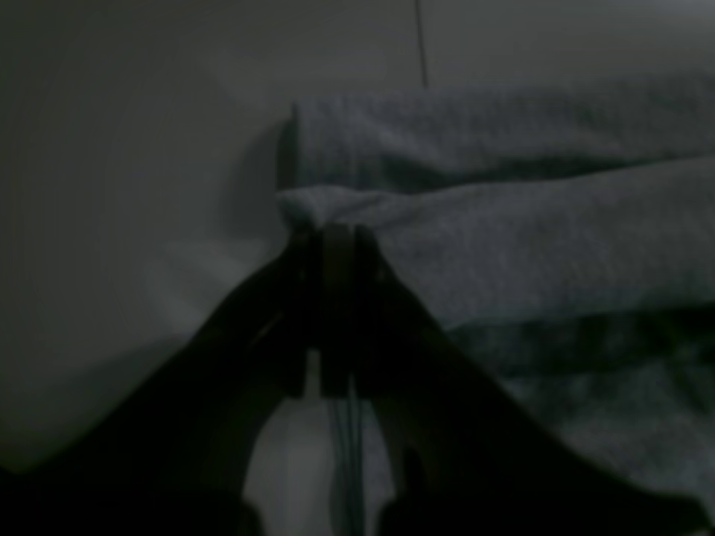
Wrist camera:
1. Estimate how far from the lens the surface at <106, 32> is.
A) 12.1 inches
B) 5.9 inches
B) 5.9 inches
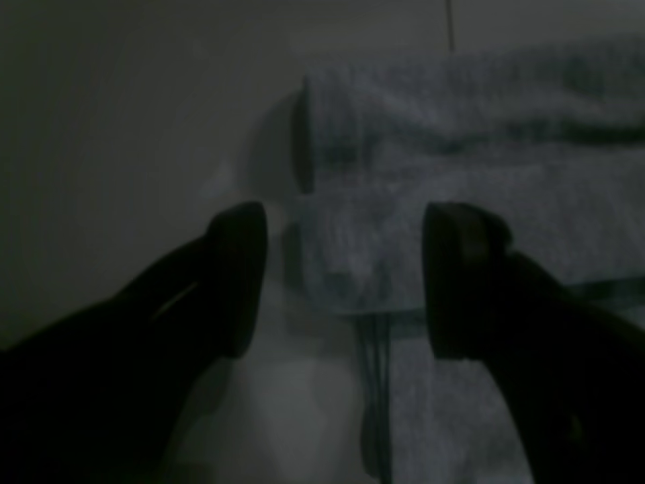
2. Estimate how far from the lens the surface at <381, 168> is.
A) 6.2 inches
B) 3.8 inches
A) 6.2 inches
